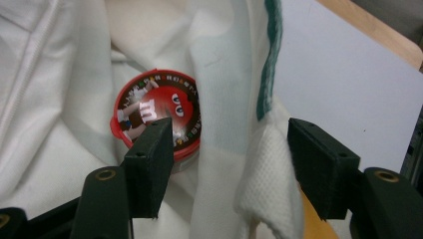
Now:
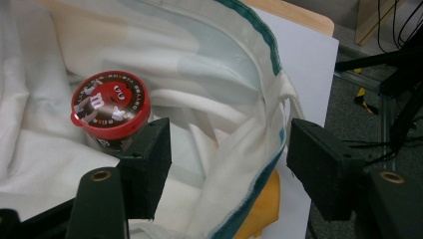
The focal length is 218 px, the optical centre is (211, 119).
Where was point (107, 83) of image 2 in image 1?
[164, 87]
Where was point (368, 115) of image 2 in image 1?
hidden
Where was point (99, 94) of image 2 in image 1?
[152, 101]
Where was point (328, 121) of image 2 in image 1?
hidden
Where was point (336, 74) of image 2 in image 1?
hidden
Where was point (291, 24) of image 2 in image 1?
[377, 46]
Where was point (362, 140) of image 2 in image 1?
hidden
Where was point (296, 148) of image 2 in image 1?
on the gripper
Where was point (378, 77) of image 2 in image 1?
out of view
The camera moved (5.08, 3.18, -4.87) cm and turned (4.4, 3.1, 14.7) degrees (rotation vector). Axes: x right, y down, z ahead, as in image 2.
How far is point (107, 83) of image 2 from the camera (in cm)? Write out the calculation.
Same point in image 1: (164, 87)
Lens distortion: small
With the camera's turn undone = (164, 87) rotated by (-4.4, -3.1, -14.7) degrees = (147, 118)
Shift in x = 147 - 107 = 40 px
Pixels from centre = 147 - 211 = -64 px
Depth = (focal length * move right - pixels from centre * move ahead) / shift = (218 * 5.08 - (-64) * (-4.87)) / 40 = (1107.44 - 311.68) / 40 = 795.76 / 40 = 19.9 cm
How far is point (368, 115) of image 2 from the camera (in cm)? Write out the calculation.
Same point in image 1: hidden, so can't triangulate
Estimated depth ≈ 110.9 cm
